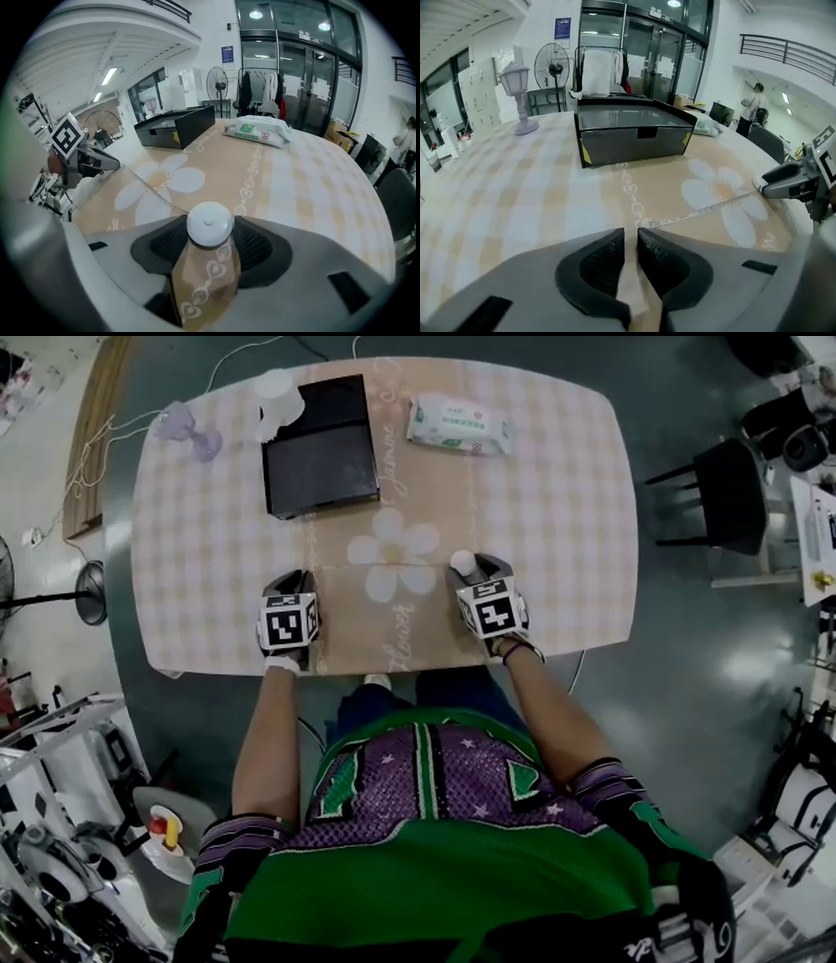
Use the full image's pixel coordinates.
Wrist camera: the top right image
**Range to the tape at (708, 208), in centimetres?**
Maybe 14.0 centimetres.

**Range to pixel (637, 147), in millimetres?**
183 millimetres.

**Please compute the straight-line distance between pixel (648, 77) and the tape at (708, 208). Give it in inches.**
Close to 141.9 inches.

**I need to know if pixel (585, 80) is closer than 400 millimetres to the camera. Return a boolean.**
true

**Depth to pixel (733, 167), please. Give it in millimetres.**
Pixel (733, 167) sits about 230 millimetres away.

